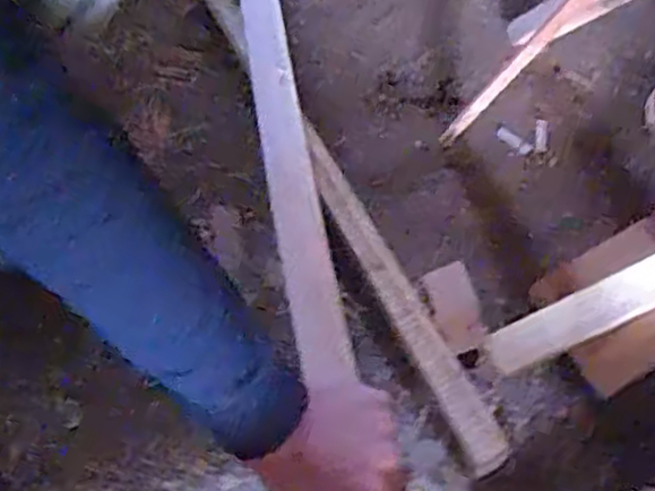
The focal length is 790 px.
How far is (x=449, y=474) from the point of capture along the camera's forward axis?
57.6 centimetres

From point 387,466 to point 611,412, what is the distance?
0.757ft

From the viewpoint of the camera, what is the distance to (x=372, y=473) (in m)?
0.46

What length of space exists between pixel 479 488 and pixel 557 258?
0.20 metres

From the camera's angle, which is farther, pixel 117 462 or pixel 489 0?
pixel 489 0

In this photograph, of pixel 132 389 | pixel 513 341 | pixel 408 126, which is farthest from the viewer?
pixel 408 126

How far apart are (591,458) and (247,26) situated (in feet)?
1.52

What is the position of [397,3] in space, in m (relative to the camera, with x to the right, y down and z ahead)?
(0.075, -0.258, 0.826)

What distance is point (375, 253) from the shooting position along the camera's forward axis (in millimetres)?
637

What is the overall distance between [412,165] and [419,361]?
0.637 ft

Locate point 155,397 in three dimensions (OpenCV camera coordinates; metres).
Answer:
(-0.135, 0.119, 0.629)

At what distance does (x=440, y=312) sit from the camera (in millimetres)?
626

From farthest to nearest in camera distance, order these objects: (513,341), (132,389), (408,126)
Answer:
(408,126) > (132,389) > (513,341)

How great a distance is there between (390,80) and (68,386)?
1.337ft

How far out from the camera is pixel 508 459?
581mm

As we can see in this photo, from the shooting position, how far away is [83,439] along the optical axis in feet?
2.01

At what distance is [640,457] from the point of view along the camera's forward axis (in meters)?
0.58

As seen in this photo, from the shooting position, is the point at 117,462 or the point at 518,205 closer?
the point at 117,462

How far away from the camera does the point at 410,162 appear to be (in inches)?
28.22

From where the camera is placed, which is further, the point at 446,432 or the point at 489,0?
the point at 489,0

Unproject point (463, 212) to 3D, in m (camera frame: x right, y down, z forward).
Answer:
(0.119, -0.029, 0.682)

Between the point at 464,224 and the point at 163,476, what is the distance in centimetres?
31.6

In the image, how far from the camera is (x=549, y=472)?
576mm
